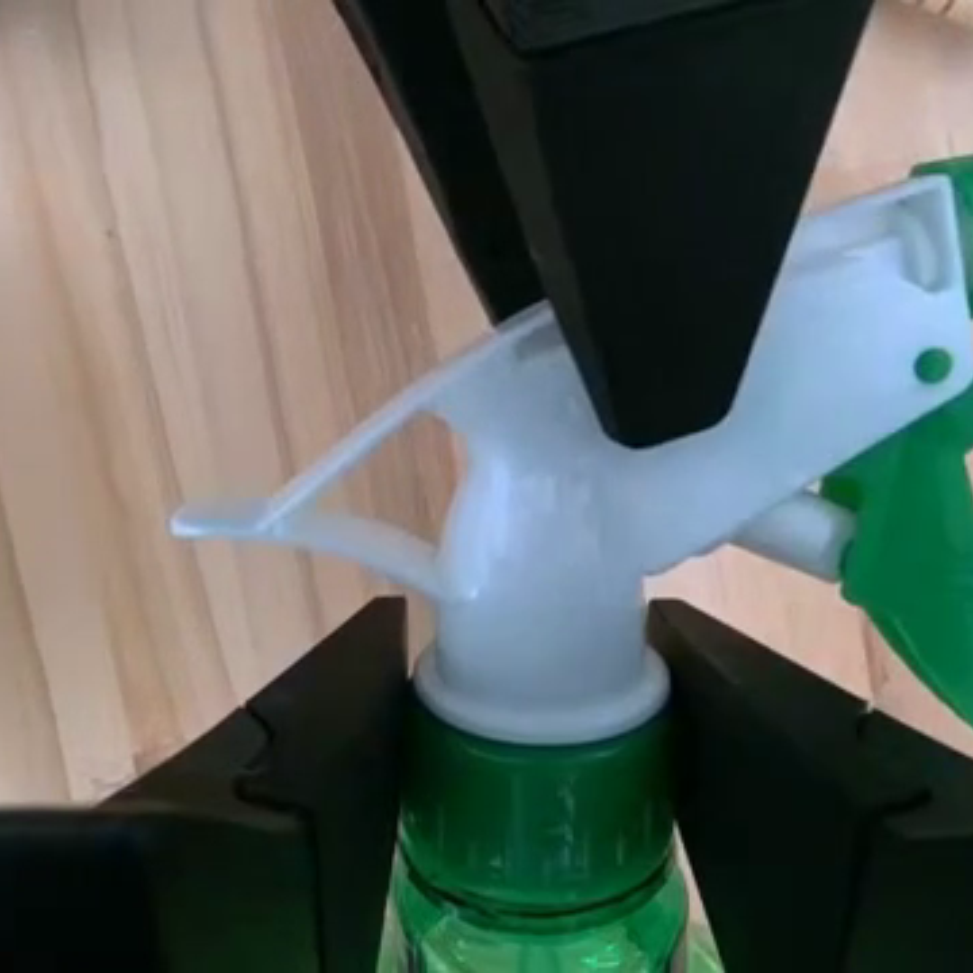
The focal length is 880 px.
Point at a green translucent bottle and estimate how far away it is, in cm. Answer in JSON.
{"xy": [539, 890], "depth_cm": 8.5}
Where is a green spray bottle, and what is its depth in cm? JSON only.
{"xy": [820, 482], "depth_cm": 9.6}
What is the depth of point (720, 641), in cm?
9.0
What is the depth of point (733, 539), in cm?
9.3
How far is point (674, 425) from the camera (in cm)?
8.0
